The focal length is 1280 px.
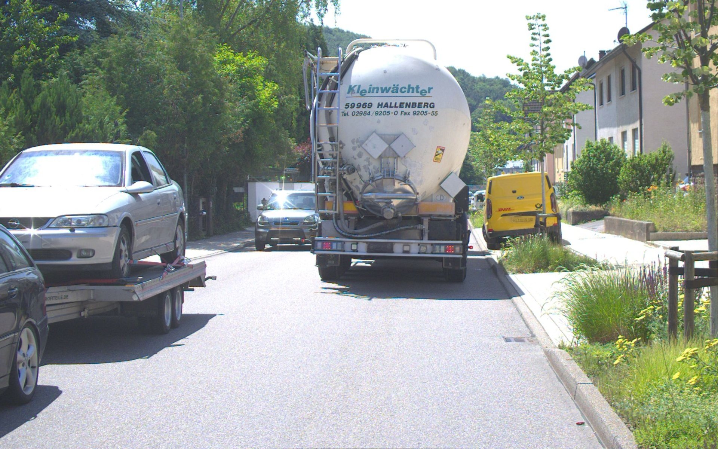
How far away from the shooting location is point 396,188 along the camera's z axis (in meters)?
19.1

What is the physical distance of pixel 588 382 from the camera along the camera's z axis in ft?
32.1

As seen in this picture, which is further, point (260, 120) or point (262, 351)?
point (260, 120)

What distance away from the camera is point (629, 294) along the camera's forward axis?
38.3 ft

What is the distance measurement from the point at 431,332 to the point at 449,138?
567 centimetres

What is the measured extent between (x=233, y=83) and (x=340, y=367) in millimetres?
25219

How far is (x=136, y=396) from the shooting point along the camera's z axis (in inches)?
372

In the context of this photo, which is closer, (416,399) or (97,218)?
(416,399)

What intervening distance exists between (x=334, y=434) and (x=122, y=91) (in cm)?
2760

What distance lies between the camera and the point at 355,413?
29.4 ft

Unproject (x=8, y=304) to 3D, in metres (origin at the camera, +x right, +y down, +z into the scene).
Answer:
(-2.28, 0.55, 8.39)

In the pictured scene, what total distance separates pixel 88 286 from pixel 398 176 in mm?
7617

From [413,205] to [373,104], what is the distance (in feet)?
5.25

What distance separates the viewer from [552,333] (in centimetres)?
1389

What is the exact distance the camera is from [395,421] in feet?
28.5

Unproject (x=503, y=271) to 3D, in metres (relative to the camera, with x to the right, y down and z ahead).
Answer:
(2.89, 1.00, 25.14)

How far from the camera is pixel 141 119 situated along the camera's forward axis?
34934 mm

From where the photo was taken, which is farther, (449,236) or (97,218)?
(449,236)

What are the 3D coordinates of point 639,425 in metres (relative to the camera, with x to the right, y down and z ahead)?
(1.76, 1.27, 7.96)

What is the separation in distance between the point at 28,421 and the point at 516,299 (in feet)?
36.6

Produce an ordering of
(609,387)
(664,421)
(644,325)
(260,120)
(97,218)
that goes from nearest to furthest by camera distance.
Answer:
(664,421) → (609,387) → (644,325) → (97,218) → (260,120)

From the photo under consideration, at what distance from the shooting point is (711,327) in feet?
33.8

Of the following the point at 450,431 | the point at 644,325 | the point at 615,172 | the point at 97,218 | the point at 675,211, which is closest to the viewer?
the point at 450,431
